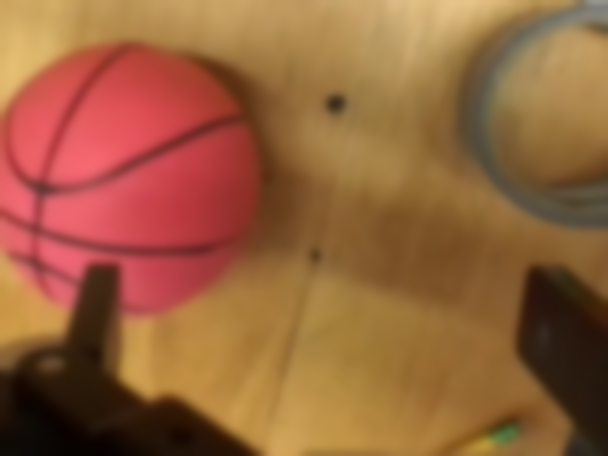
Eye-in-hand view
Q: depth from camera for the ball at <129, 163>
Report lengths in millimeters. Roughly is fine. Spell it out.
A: two hundred fifty-six millimetres
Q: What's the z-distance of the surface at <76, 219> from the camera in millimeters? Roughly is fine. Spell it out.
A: two hundred fifty-seven millimetres
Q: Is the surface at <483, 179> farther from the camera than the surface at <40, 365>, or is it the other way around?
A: the surface at <483, 179>
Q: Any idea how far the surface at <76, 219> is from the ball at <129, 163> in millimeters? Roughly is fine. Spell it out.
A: twenty-seven millimetres
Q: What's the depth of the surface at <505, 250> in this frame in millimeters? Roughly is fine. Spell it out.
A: three hundred eighty-one millimetres
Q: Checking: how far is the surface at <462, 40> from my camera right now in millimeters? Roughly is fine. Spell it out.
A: three hundred fifty-six millimetres
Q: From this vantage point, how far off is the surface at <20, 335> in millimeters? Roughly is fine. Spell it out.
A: four hundred six millimetres
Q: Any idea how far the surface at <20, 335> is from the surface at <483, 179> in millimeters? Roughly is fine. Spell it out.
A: two hundred sixty millimetres
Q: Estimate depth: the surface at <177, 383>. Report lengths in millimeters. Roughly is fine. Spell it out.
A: four hundred nine millimetres
